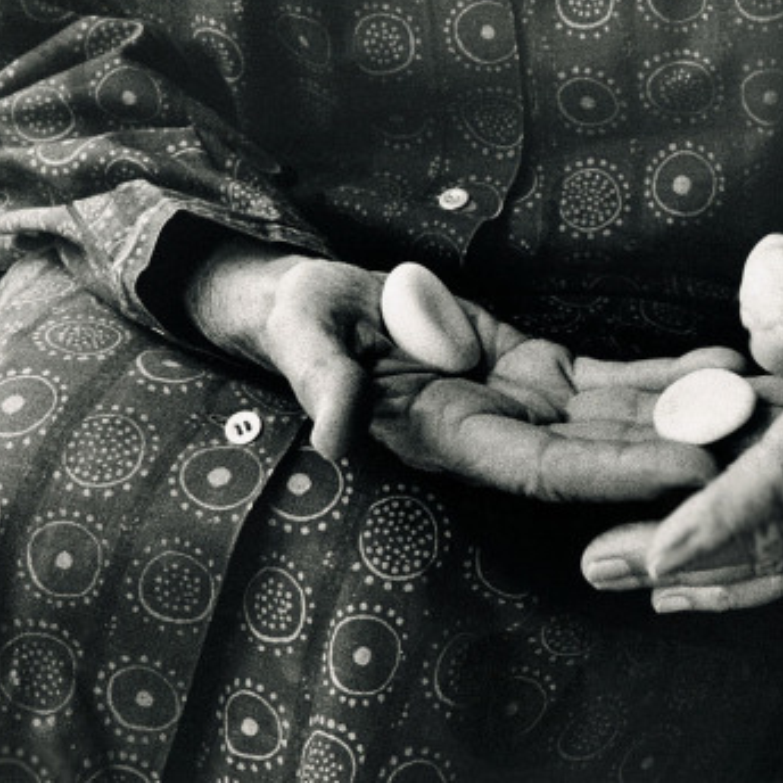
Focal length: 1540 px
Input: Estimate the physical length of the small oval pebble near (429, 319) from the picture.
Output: 4.2 cm.
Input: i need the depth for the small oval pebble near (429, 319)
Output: 52.1 cm.
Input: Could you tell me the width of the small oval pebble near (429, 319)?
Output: 2.4 cm.
